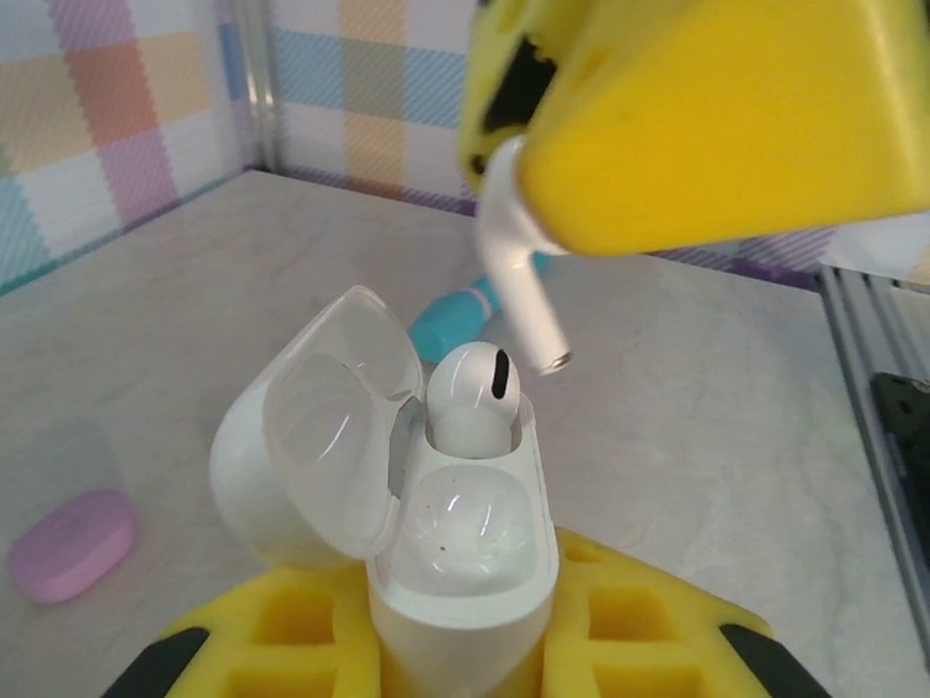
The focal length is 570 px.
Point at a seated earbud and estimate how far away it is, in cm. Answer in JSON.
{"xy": [472, 391], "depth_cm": 8.5}
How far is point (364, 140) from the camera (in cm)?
77.7
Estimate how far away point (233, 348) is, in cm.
46.0
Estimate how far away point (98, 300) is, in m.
0.502
